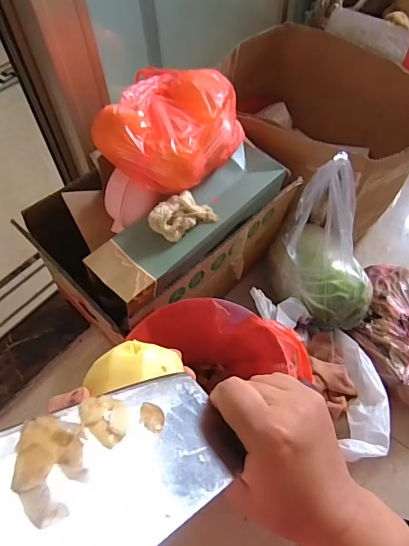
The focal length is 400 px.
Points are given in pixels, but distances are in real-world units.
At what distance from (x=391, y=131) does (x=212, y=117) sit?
0.634 m

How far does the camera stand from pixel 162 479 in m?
0.220

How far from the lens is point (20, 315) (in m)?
0.897

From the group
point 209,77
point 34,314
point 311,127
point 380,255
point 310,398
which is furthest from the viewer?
point 311,127

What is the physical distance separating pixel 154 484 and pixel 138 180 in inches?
18.16

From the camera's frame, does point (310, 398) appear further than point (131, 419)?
Yes

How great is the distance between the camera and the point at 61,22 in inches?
24.37

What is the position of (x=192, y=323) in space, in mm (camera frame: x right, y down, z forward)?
(-19, 79, 629)

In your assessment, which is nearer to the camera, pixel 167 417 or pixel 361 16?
pixel 167 417

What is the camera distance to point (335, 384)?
2.197ft

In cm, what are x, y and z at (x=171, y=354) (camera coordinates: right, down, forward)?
(-2.5, 6.4, 31.4)

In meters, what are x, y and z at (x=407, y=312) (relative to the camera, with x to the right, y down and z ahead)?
(0.409, 0.079, 0.785)

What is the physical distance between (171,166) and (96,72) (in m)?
0.285

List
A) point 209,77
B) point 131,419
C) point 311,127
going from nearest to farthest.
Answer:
1. point 131,419
2. point 209,77
3. point 311,127

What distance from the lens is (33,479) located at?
185 millimetres

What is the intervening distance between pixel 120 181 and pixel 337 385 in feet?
1.606

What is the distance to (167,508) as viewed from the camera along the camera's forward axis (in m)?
0.208

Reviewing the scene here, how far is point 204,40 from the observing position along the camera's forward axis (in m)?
0.974

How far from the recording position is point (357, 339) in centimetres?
77.4

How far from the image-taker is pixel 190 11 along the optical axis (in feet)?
2.977

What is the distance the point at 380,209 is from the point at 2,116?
51.60 inches

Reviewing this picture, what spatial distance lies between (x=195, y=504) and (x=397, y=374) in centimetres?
59.5

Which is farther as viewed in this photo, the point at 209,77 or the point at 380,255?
the point at 380,255
